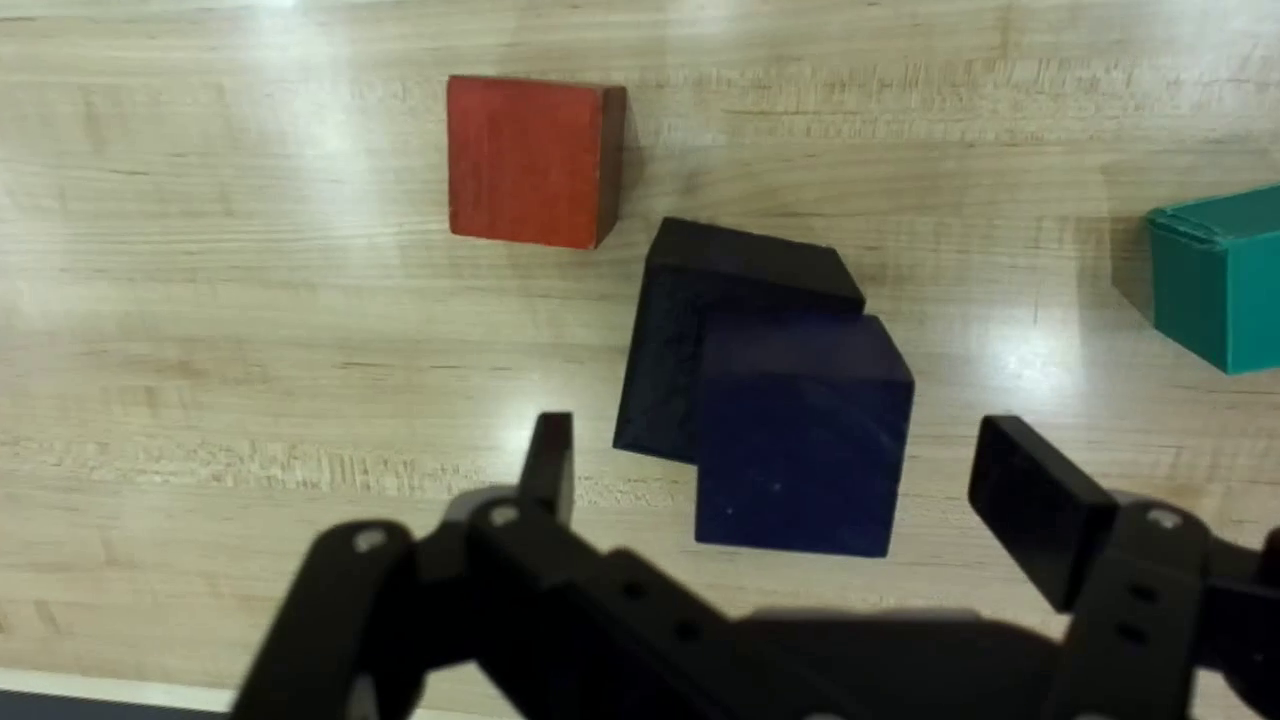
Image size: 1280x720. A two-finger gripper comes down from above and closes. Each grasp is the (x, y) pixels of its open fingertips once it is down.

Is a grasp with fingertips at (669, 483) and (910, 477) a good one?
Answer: Yes

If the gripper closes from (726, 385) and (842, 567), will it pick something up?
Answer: No

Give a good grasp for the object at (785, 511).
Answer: [[673, 481], [924, 393]]

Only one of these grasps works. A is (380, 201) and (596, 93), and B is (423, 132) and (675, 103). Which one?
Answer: B

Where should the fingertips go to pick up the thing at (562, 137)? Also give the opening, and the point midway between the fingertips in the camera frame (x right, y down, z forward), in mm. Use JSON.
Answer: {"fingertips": [[439, 192], [664, 122]], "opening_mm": 85, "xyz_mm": [-33, -70, 256]}

